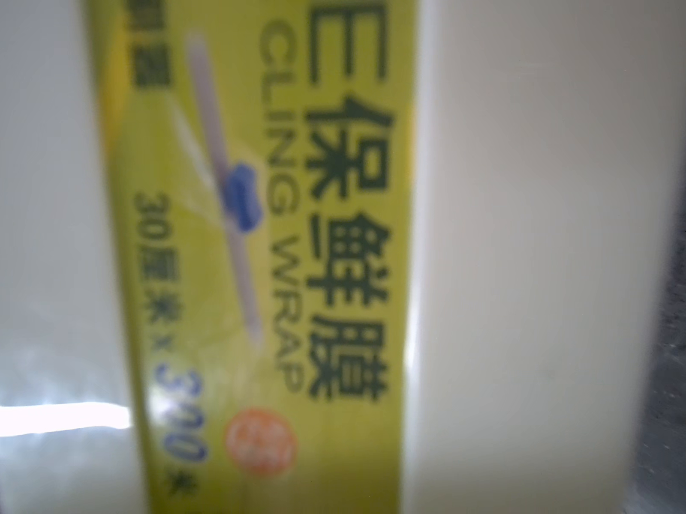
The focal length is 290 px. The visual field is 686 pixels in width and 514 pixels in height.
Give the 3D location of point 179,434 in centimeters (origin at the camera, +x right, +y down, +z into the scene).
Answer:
(-3.0, 3.1, 5.4)

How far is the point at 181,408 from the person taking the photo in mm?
53

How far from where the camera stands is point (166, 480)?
0.182ft

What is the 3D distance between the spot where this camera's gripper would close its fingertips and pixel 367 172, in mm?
81

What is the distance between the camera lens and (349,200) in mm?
46

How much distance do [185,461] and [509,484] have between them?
61 mm

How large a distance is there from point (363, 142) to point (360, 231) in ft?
0.042

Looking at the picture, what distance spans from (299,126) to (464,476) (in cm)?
6.4

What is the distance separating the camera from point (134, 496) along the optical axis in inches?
2.22

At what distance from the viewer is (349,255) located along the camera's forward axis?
1.85 inches

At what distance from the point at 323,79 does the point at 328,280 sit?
0.029 meters

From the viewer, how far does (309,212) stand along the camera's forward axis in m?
0.046

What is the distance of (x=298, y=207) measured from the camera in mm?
46

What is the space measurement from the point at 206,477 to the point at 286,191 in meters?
0.053

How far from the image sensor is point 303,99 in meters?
0.044

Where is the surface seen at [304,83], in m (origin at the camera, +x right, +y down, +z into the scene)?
(-0.006, -0.024, 0.043)

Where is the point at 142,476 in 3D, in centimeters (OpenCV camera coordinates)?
(-3.9, 3.9, 5.6)

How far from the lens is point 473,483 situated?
0.054m
